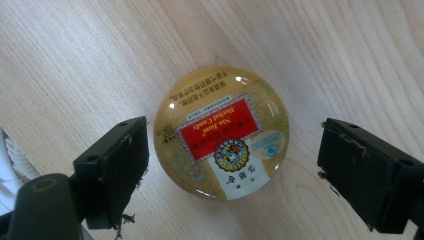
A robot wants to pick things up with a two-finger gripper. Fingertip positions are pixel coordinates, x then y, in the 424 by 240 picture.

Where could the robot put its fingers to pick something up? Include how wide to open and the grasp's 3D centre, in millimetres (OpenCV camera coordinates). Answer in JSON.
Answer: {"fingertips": [[154, 169], [284, 90]], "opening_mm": 90, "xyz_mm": [5, 6, 128]}

